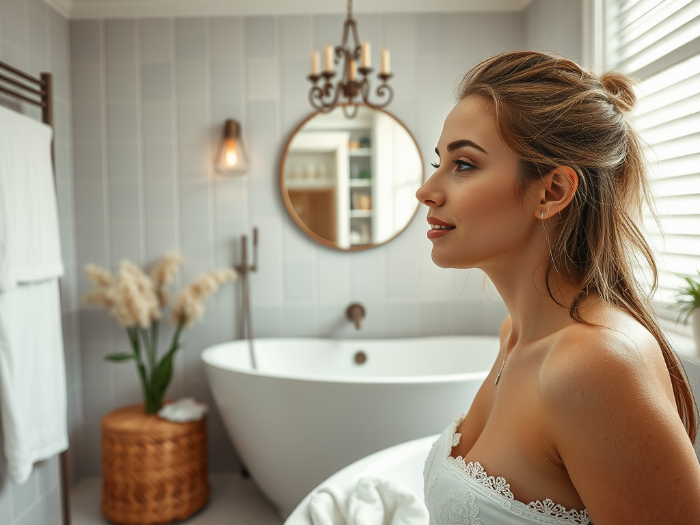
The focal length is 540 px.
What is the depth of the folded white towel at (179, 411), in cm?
246.5
